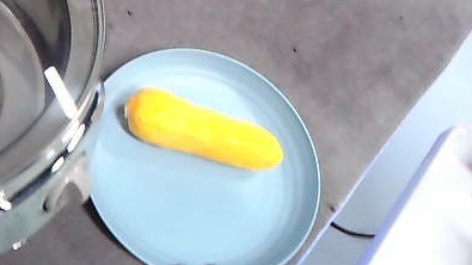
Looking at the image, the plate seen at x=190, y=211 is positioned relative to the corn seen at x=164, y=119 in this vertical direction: down.
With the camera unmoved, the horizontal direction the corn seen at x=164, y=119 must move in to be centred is right.
